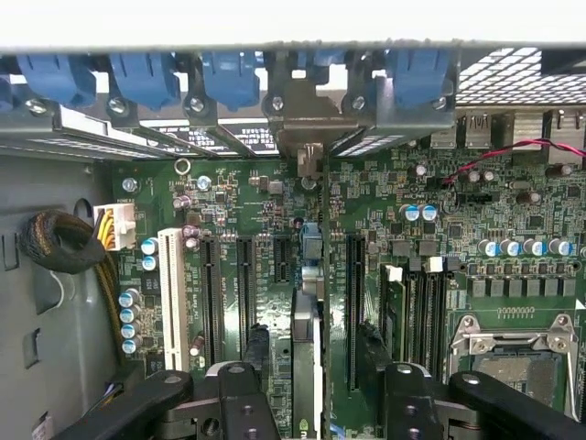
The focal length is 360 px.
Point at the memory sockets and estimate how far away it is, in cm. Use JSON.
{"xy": [426, 312], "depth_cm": 20.6}
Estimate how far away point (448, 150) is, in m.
0.20
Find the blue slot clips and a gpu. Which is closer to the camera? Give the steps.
Blue slot clips: pixel (229, 73), depth ≈ 7.8 cm
Gpu: pixel (309, 321), depth ≈ 14.2 cm
Depths: 7.8 < 14.2
Closer to the camera: blue slot clips
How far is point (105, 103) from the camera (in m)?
0.09
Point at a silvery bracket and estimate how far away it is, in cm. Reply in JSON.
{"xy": [307, 128], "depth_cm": 9.3}
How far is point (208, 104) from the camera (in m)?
0.09
